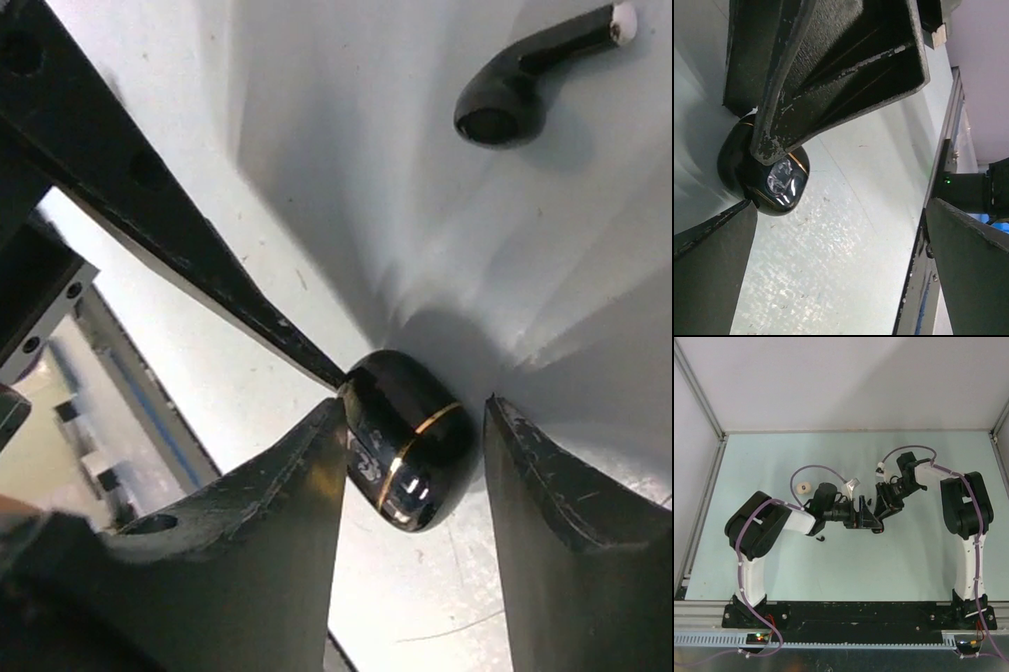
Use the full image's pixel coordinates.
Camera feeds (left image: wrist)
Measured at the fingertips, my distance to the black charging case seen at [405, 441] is 0.009 m.
